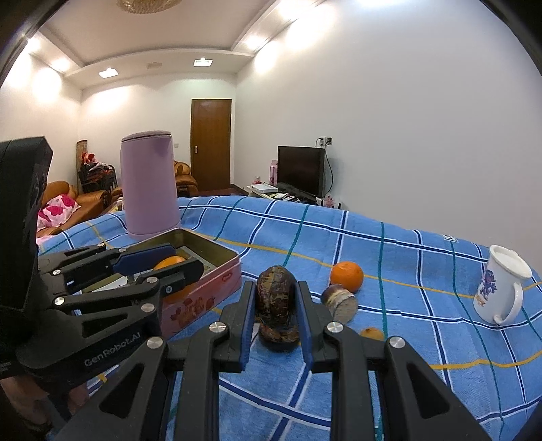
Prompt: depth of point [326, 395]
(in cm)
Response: 13.0 cm from the camera.

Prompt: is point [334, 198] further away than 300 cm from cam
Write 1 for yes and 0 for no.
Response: 0

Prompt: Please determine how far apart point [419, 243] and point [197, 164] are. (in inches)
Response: My estimate is 173.7 in.

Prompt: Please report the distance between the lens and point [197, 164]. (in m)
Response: It's 4.024 m away.

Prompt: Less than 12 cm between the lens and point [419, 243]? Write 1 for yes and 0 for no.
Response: 0

